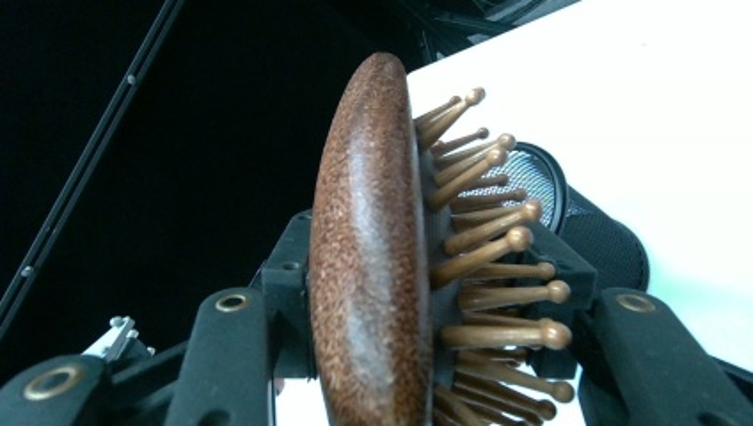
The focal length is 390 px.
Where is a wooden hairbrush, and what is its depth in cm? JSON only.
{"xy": [425, 339], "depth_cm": 5.6}
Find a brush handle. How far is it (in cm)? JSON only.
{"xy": [366, 256], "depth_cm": 5.9}
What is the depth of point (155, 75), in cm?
107.4
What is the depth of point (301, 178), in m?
1.388
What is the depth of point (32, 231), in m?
0.954
